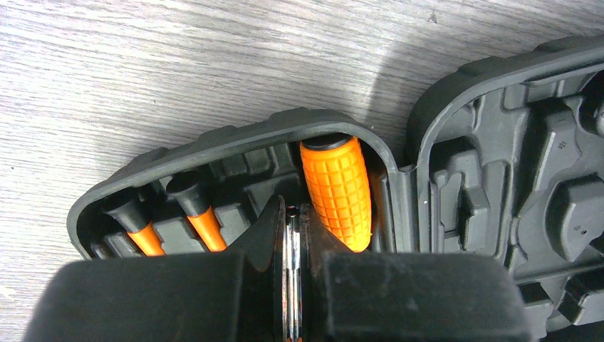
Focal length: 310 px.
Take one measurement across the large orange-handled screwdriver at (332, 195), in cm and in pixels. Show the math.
Physical size ~ 2.4 cm
Endpoints: (311, 200), (369, 187)
Size in pixels = sqrt((369 - 311)**2 + (200 - 187)**2) = 59 px
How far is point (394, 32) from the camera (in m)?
0.125
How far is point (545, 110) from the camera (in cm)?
12.6
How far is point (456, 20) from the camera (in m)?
0.124
